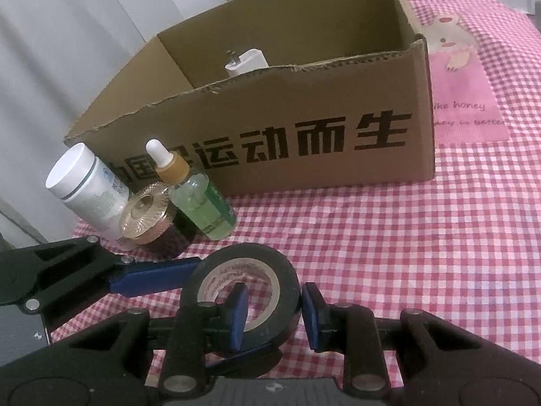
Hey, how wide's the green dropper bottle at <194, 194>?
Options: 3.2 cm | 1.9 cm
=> 3.2 cm
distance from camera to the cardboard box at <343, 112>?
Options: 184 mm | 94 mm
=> 184 mm
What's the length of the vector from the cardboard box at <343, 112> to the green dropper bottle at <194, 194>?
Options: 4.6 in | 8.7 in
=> 4.6 in
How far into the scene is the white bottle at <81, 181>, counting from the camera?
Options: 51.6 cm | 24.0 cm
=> 24.0 cm
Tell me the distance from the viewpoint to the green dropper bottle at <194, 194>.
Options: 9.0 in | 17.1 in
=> 9.0 in
